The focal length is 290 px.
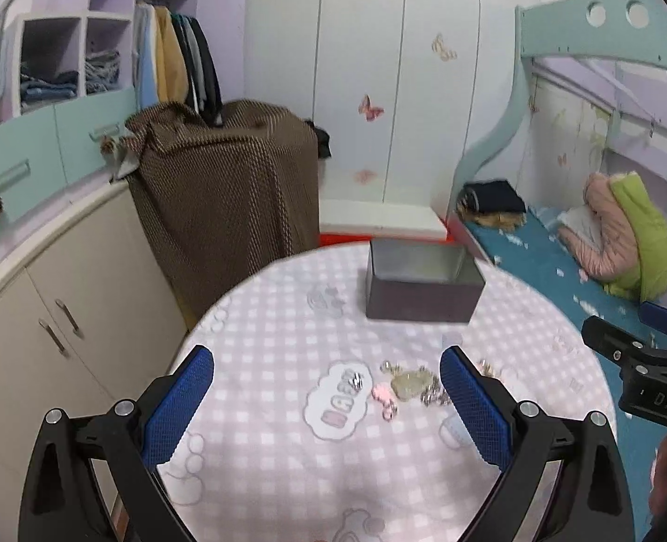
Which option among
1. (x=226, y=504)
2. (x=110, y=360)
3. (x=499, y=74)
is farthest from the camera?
(x=499, y=74)

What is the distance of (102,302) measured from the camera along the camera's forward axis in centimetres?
58.1

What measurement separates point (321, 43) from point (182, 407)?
1458mm

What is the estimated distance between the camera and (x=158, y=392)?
0.073 meters

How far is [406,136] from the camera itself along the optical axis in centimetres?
129.3

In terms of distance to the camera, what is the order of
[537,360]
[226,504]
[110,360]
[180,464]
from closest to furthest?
1. [226,504]
2. [180,464]
3. [537,360]
4. [110,360]

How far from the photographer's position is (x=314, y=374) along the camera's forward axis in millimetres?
287

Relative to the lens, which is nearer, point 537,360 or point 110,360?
point 537,360

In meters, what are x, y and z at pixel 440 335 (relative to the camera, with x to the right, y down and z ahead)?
(0.134, 0.080, 0.336)

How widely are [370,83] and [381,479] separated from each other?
143.4 centimetres

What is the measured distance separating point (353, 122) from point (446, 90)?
505mm

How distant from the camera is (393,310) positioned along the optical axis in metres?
0.343

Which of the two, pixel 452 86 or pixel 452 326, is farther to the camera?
pixel 452 86

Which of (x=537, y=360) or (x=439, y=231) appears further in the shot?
(x=439, y=231)

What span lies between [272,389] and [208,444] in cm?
8.8

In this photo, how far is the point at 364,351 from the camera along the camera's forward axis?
12.41 inches

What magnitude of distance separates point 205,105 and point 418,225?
1.105m

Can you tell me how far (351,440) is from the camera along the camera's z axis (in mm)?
227

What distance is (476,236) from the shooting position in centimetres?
118.5

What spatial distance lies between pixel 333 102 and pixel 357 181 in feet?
1.435

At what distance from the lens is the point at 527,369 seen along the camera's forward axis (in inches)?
11.12

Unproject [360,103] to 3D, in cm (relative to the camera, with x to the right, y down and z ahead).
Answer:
(13.5, -80.4, 121.0)

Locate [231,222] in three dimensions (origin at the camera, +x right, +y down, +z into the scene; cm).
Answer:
(-27.6, -13.2, 74.1)
